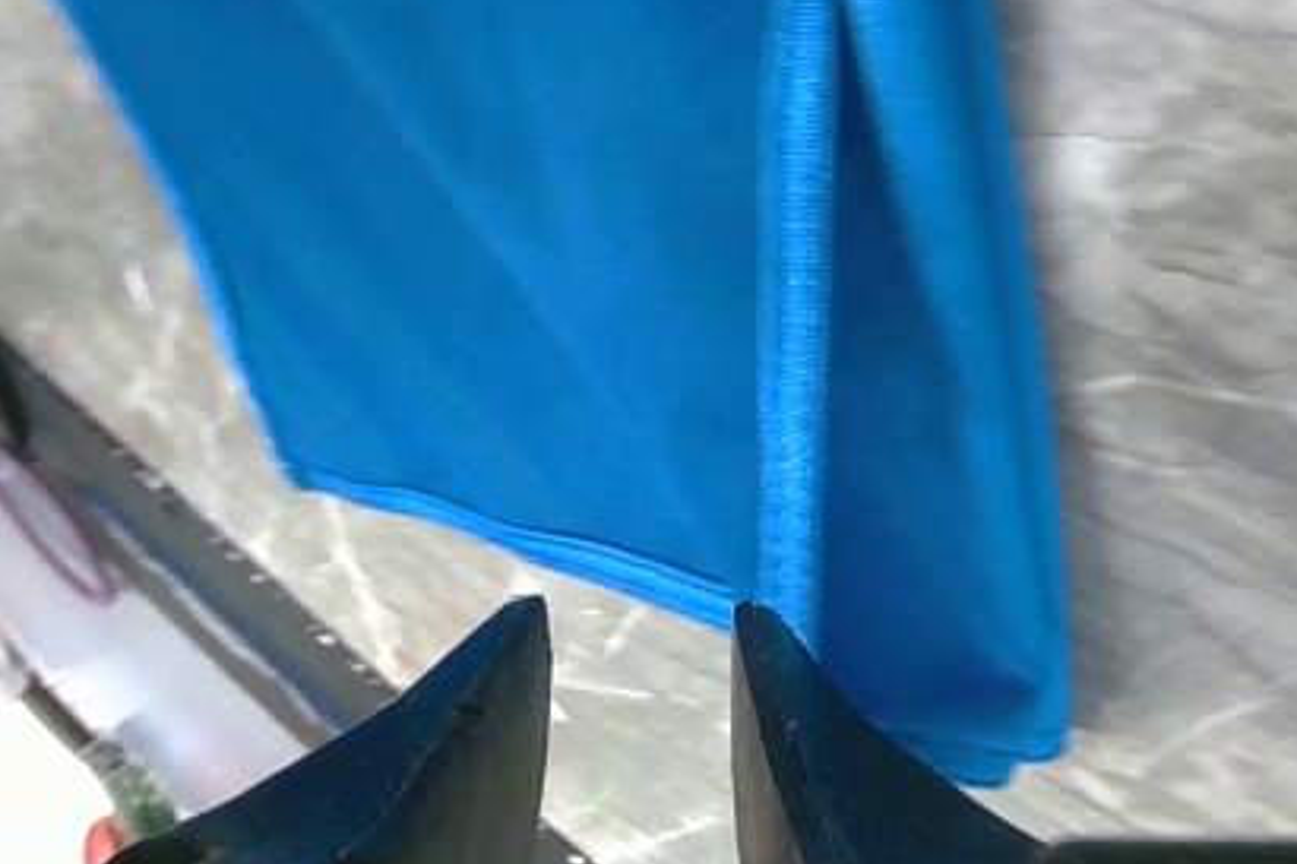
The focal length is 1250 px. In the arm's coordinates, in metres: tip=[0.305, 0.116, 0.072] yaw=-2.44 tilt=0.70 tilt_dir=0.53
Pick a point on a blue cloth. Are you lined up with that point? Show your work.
Blue cloth: at (552, 68)
Where the gripper would land if it went straight down: (800, 487)
Offset right in the image ≈ -0.067 m
Offset up in the image ≈ 0.031 m
Image right, in the arm's axes = (cos(yaw), sin(yaw)) = (cos(-2.44), sin(-2.44)) = (-0.764, -0.645)
Image up, in the arm's axes = (-sin(yaw), cos(yaw)) = (0.645, -0.764)
Move = offset right × image right + offset up × image up = -0.067 × (-0.764, -0.645) + 0.031 × (0.645, -0.764) = (0.071, 0.020) m
Target = tip + move = (0.305, 0.116) + (0.071, 0.020) = (0.376, 0.136) m
Length of the move = √(0.071² + 0.020²) = 0.074 m
Lined up (within 0.02 m)? 0.074 ≥ 0.02, so no
